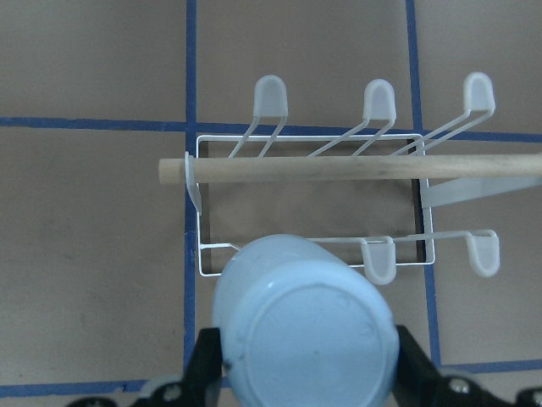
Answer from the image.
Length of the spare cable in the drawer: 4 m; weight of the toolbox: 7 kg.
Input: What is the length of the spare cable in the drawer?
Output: The spare cable in the drawer is 4 m long.
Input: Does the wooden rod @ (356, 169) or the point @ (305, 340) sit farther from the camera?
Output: the wooden rod
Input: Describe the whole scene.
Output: A black gripper holds a pale blue, rounded object in front of a white wire rack with white-tipped prongs. A light wooden rod extends across the rack, and the grayish-brown surface behind it is marked with a grid of blue lines.
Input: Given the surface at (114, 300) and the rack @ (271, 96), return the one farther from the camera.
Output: the surface at (114, 300)
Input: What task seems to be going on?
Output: The gripper seems to be placing a pale blue cup-like object on the white rack or taking it off.
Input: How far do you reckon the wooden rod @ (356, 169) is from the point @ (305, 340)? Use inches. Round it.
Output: 4in
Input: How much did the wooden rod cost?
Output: Can't tell from the photo.
